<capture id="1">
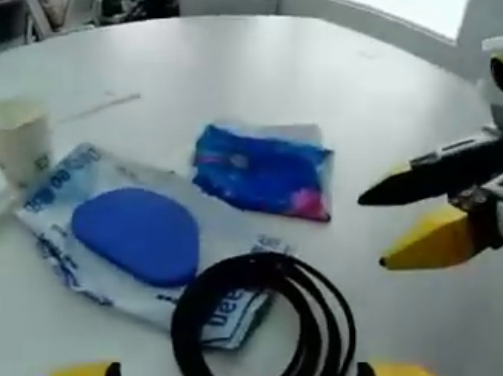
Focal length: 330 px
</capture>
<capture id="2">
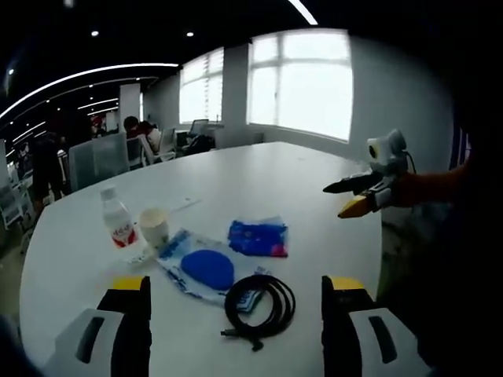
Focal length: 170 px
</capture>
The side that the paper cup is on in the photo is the left.
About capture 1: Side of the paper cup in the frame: left.
